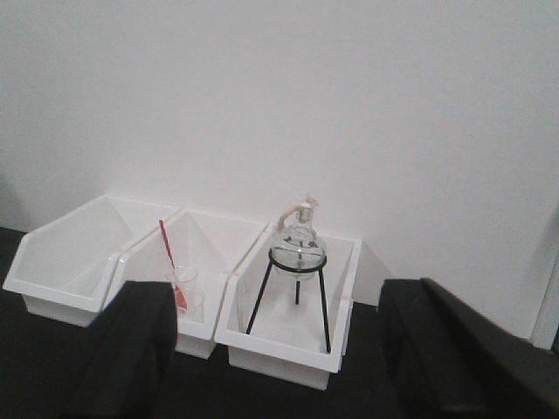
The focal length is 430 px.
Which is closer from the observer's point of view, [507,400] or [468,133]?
[507,400]

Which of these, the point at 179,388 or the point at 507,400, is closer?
the point at 507,400

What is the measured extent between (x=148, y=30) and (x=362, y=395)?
0.615m

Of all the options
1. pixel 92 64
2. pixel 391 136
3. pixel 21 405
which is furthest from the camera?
pixel 92 64

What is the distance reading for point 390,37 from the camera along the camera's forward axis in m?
0.594

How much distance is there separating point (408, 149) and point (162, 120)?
1.317 feet

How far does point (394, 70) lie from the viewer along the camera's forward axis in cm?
60.7

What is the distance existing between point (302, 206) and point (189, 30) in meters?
0.326

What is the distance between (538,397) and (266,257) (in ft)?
2.028

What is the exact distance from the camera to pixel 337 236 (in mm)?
714

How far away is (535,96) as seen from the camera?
1.880 feet

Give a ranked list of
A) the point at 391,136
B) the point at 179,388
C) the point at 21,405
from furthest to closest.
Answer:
the point at 391,136
the point at 179,388
the point at 21,405

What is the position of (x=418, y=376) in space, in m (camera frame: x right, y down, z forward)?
(0.027, 0.035, 0.086)

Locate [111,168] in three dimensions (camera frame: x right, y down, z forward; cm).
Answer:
(-30.3, -5.5, 78.4)

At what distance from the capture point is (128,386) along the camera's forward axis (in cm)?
7.8

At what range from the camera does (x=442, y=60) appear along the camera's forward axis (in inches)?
23.15

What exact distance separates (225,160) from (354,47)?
26.9 cm

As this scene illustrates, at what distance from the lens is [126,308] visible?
0.103m

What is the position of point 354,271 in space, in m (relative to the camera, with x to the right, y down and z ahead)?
(0.107, 0.105, 0.616)

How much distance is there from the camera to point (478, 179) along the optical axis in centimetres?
62.6

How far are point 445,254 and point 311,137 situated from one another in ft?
0.909

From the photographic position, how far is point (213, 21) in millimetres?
650
